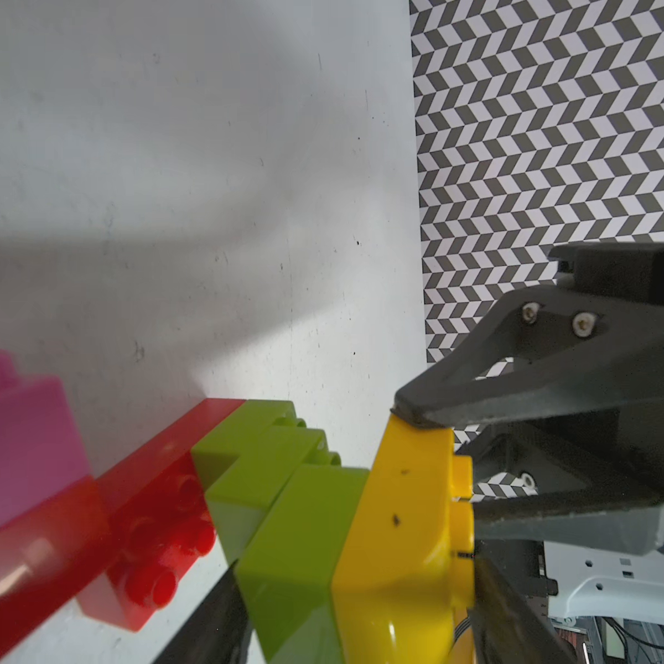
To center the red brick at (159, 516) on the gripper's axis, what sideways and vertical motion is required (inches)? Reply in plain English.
Shift it 2.0 inches left and 0.2 inches up.
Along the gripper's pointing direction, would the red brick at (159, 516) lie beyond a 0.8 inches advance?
No.
